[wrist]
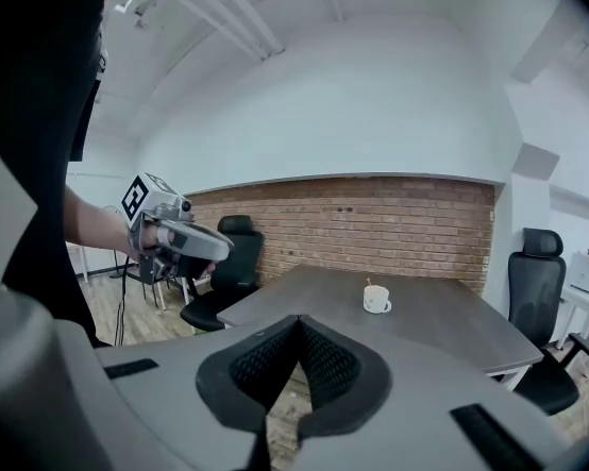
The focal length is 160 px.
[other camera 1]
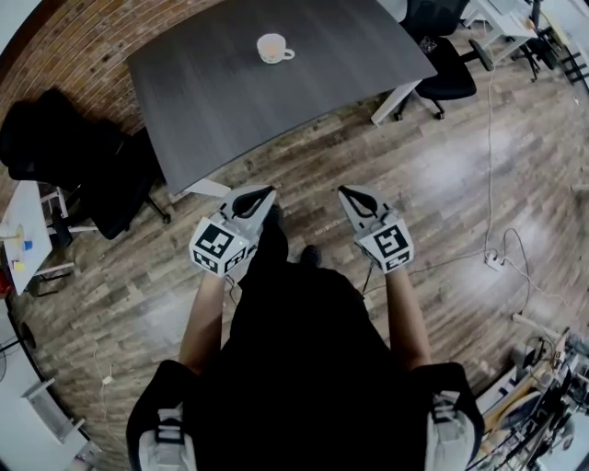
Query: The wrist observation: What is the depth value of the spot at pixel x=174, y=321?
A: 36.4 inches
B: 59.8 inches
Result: B
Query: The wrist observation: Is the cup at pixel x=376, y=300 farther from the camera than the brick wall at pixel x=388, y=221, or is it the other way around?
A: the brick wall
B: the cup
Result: A
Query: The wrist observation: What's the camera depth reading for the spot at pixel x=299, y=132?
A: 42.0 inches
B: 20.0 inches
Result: A
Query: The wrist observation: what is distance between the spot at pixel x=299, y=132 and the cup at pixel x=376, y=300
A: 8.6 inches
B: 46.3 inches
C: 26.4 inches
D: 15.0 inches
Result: B
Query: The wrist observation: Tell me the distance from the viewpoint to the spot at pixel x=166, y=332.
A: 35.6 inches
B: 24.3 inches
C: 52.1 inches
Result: C
